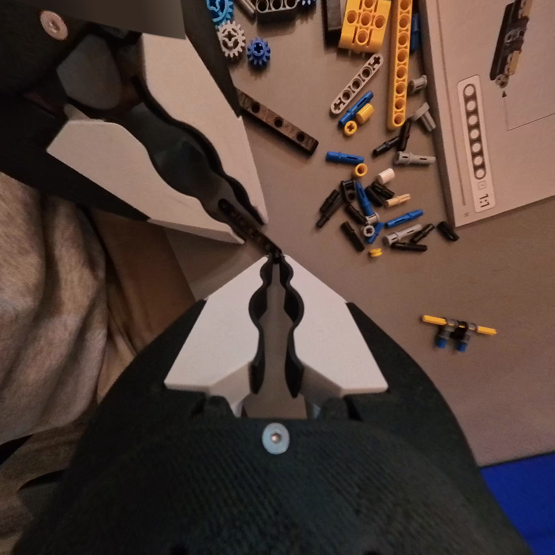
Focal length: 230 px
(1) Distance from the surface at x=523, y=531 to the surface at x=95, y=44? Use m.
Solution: Around 0.37 m.
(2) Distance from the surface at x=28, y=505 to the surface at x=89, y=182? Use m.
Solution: Around 0.35 m.
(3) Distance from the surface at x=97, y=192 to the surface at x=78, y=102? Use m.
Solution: Around 0.04 m.
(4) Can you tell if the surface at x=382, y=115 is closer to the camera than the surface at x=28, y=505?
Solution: Yep.
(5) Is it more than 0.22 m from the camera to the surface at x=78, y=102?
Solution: Nope.
